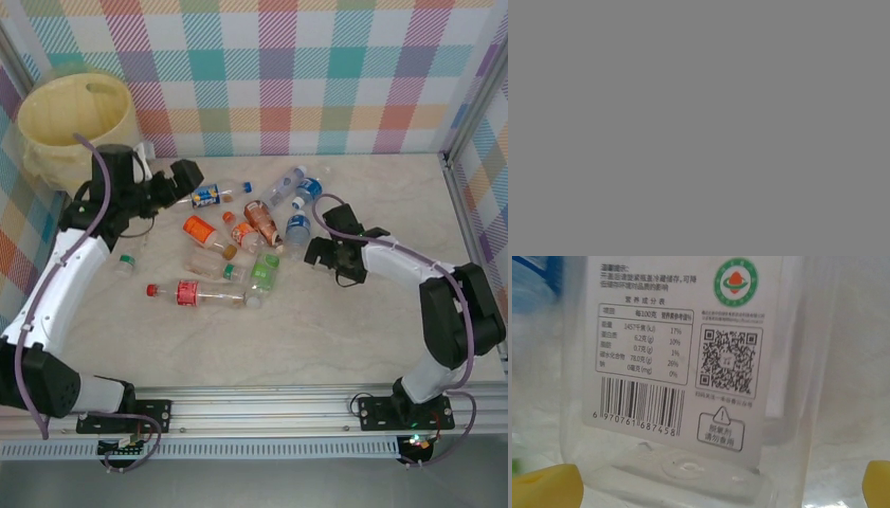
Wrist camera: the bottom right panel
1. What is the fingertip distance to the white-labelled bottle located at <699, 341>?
approx. 6.5 cm
